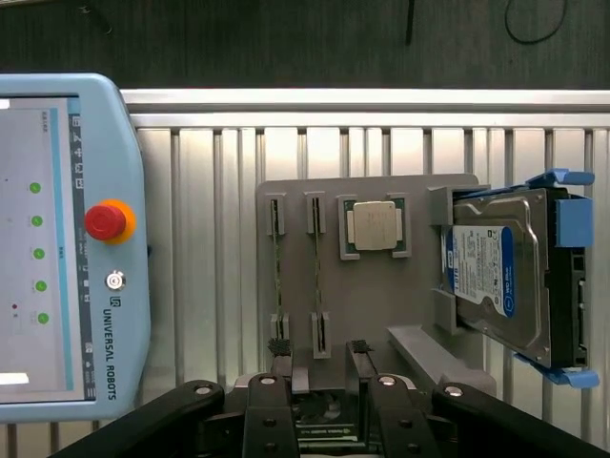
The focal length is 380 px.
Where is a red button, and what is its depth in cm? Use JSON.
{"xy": [105, 219], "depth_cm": 29.4}
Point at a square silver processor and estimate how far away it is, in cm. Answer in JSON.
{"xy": [376, 231], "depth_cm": 33.6}
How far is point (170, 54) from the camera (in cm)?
117.0
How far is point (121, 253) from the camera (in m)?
0.314
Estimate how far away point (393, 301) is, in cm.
35.2
